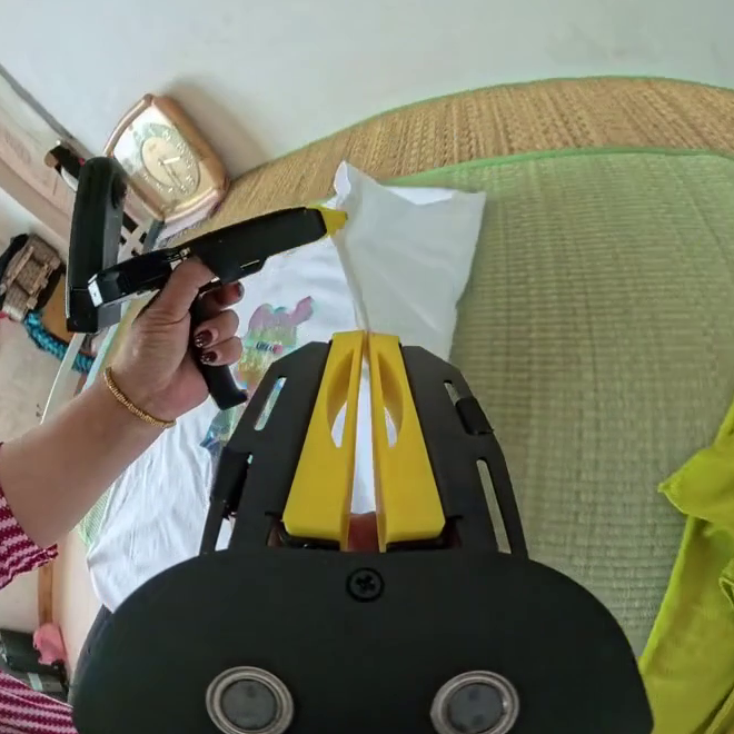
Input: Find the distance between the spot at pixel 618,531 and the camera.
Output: about 6.6 inches
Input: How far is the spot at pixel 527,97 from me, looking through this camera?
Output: about 15.4 inches
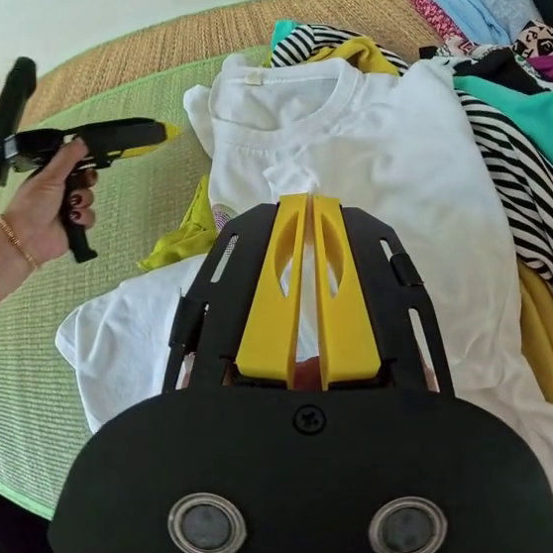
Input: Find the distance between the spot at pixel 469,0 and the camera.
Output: about 11.0 inches
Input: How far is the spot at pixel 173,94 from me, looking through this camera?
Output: about 16.9 inches
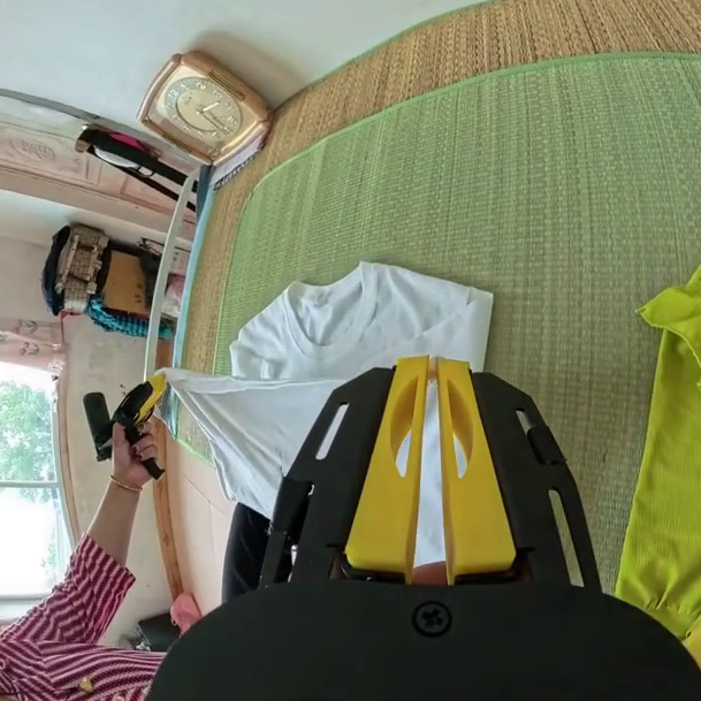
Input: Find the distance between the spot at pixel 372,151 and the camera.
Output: about 21.5 inches
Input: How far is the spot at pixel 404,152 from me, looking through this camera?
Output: about 19.3 inches
